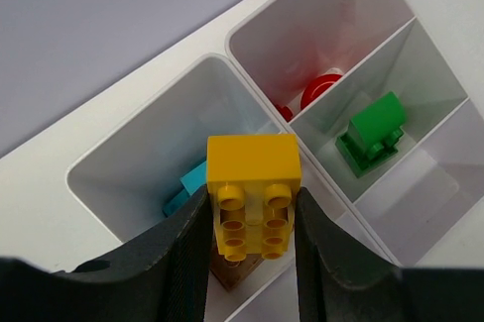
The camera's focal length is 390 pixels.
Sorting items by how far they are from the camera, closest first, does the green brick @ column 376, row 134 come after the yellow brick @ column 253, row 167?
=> yes
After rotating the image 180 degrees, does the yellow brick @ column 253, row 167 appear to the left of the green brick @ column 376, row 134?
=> no
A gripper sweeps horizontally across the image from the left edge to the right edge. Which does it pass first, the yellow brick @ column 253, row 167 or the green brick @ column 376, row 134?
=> the yellow brick
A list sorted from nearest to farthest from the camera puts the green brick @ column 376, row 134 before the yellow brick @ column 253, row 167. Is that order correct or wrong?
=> wrong
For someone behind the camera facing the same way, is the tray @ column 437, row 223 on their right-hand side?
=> yes
